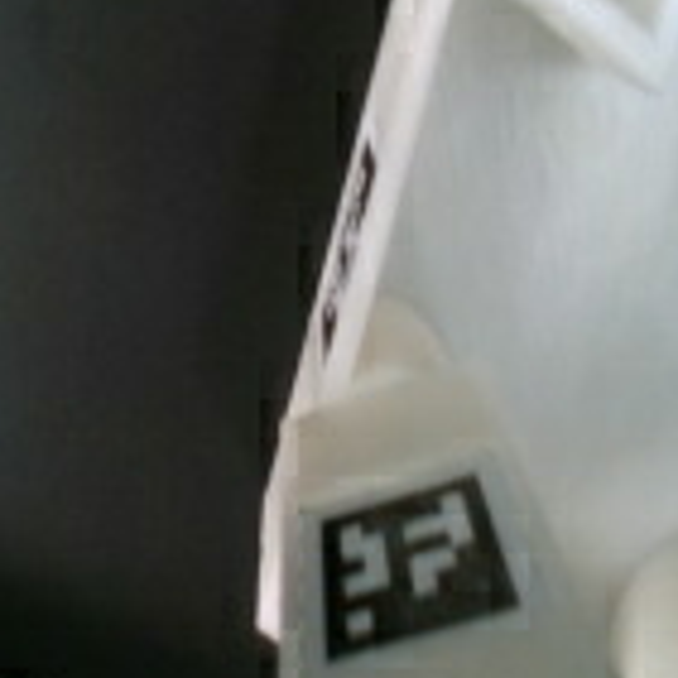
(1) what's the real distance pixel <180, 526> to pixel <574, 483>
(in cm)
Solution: That's roughly 7.8 centimetres.
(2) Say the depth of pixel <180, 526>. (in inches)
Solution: The depth is 5.9 inches.
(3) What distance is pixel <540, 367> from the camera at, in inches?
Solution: Roughly 5.7 inches.
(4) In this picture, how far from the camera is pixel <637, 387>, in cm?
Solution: 14.8 centimetres or so.
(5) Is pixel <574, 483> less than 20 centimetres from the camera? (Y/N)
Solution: Y.
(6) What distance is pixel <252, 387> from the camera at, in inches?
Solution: 5.7 inches.
